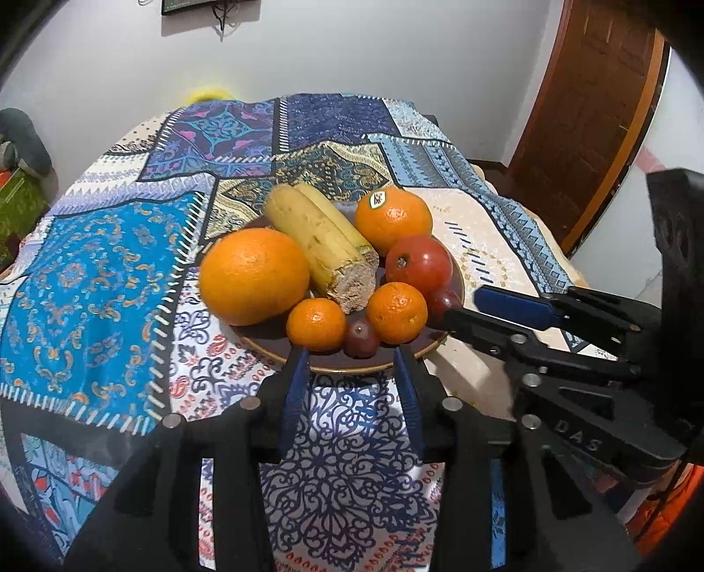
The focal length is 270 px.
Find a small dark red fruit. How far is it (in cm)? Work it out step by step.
Pixel: (363, 342)
Edges: (358, 358), (366, 320)
Span in pixels = sqrt((366 - 358)**2 + (358 - 320)**2) = 39 px
Physical span ~ 2.2 cm
Depth = focal length * physical span / span in pixels = 270 * 2.2 / 39 = 15.2 cm
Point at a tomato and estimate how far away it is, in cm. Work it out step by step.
Pixel: (416, 261)
Edges: (389, 250), (451, 276)
Span in pixels = sqrt((451 - 389)**2 + (276 - 250)**2) = 67 px
Physical span ~ 4.6 cm
Depth = focal length * physical span / span in pixels = 270 * 4.6 / 67 = 18.5 cm
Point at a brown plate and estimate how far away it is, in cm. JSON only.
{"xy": [267, 338], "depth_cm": 14.9}
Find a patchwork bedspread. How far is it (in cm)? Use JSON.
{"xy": [123, 291], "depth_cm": 16.9}
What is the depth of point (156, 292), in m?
0.177
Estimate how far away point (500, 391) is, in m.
0.167
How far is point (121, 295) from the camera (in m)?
0.166
